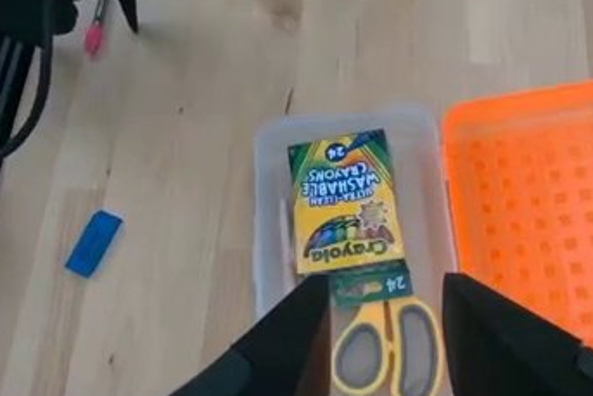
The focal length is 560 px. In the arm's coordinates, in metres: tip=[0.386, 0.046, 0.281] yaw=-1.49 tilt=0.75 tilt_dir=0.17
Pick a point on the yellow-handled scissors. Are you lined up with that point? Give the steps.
Yellow-handled scissors: pixel (386, 344)
Where the gripper would land if lowered straight down: (385, 390)
Offset right in the picture ≈ 0.001 m
Offset up in the picture ≈ 0.029 m
Picture right, in the arm's axes = (cos(yaw), sin(yaw)) = (cos(-1.49), sin(-1.49)) = (0.081, -0.997)
Picture up, in the arm's axes = (-sin(yaw), cos(yaw)) = (0.997, 0.081)
Move = offset right · picture right + offset up · picture up = 0.001 · (0.081, -0.997) + 0.029 · (0.997, 0.081) = (0.029, 0.001) m
Goal = tip + move = (0.386, 0.046) + (0.029, 0.001) = (0.415, 0.047) m
Distance to move = √(0.029² + 0.001²) = 0.029 m
Lined up (within 0.02 m)? 0.029 ≥ 0.02, so no
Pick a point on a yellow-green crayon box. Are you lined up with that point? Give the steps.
Yellow-green crayon box: pixel (344, 203)
Where the gripper would land if lowered straight down: (385, 390)
Offset right in the picture ≈ -0.024 m
Offset up in the picture ≈ 0.118 m
Picture right, in the arm's axes = (cos(yaw), sin(yaw)) = (cos(-1.49), sin(-1.49)) = (0.081, -0.997)
Picture up, in the arm's axes = (-sin(yaw), cos(yaw)) = (0.997, 0.081)
Move = offset right · picture right + offset up · picture up = -0.024 · (0.081, -0.997) + 0.118 · (0.997, 0.081) = (0.116, 0.033) m
Goal = tip + move = (0.386, 0.046) + (0.116, 0.033) = (0.502, 0.079) m
Distance to move = √(0.116² + 0.033²) = 0.121 m
Lined up (within 0.02 m)? 0.121 ≥ 0.02, so no
